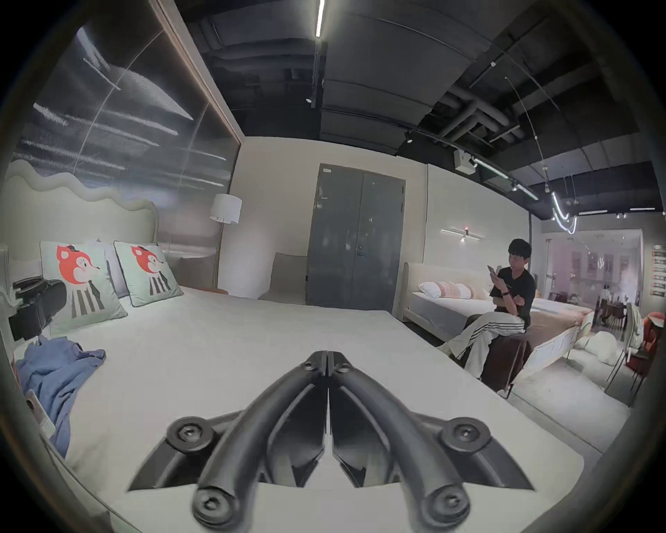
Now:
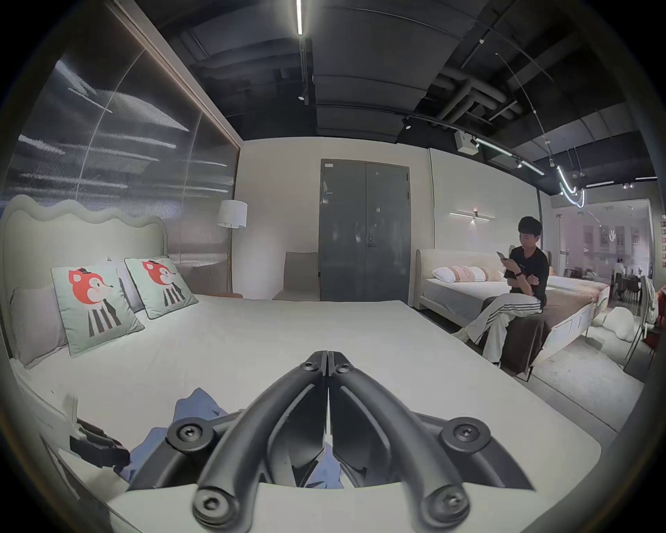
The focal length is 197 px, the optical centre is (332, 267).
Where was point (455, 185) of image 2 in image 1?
[449, 202]
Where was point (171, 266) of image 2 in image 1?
[160, 254]
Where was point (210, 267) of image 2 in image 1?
[198, 260]
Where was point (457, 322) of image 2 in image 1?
[439, 337]
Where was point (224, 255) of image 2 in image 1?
[213, 249]
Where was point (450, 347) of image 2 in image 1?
[435, 360]
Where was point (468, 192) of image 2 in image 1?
[461, 210]
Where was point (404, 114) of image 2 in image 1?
[407, 128]
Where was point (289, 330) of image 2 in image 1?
[275, 331]
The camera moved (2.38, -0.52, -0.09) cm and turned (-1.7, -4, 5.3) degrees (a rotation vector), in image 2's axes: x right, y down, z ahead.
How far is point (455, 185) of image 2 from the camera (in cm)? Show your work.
Same point in image 1: (449, 202)
Lens distortion: too large to triangulate
Depth by eye ≈ 293.5 cm
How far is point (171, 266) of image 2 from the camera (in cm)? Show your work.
Same point in image 1: (160, 254)
Lens distortion: too large to triangulate
Depth by eye ≈ 104.9 cm
